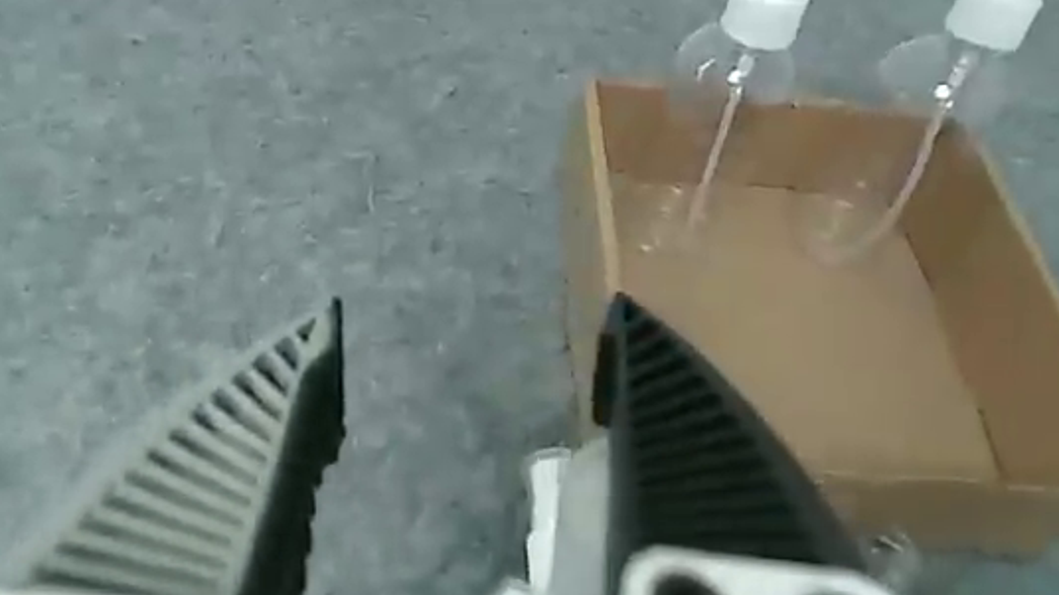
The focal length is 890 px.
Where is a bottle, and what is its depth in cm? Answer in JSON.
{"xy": [732, 62], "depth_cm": 32.5}
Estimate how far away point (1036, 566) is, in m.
0.307
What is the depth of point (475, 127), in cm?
43.2
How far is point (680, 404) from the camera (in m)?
0.104
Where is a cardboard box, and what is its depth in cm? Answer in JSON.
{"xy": [911, 368], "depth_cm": 36.5}
